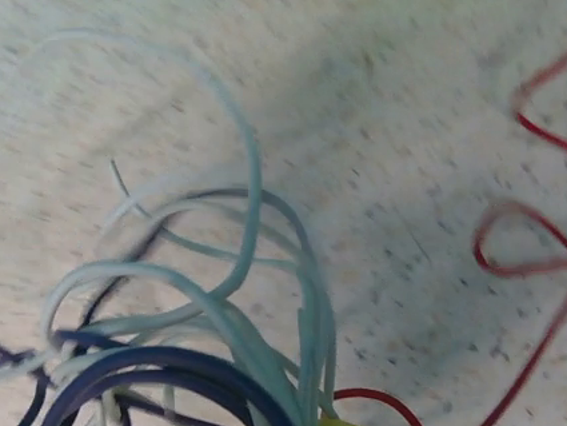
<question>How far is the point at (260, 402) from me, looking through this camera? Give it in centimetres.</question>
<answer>7.0</answer>
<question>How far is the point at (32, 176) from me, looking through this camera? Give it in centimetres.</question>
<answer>19.5</answer>
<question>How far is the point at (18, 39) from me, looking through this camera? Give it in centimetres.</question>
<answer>20.5</answer>
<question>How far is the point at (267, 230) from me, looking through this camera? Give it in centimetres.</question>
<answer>16.0</answer>
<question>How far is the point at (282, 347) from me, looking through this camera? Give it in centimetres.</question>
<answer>15.5</answer>
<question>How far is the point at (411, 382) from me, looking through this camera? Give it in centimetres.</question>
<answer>14.1</answer>
